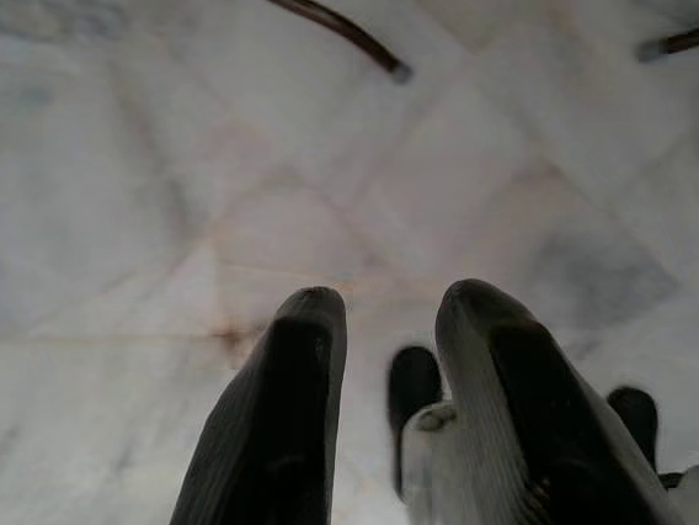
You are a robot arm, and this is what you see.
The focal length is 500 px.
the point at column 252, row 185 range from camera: 70.0 centimeters.
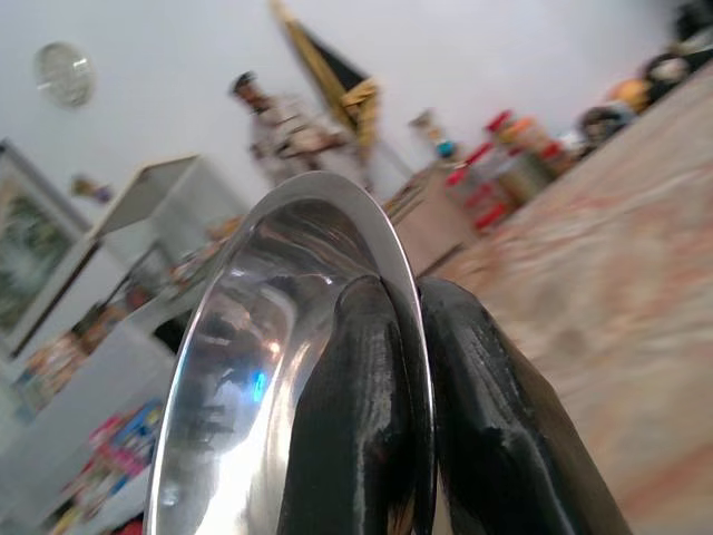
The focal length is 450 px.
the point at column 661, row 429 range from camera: 28.8 centimeters.
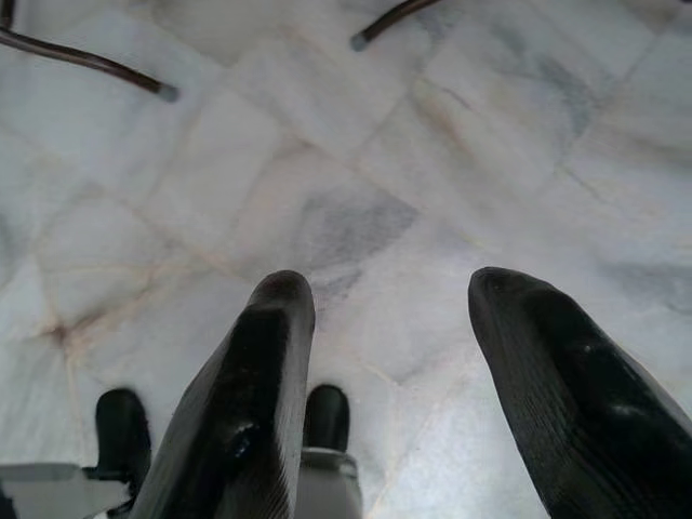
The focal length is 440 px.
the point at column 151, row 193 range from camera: 71.2 centimeters.
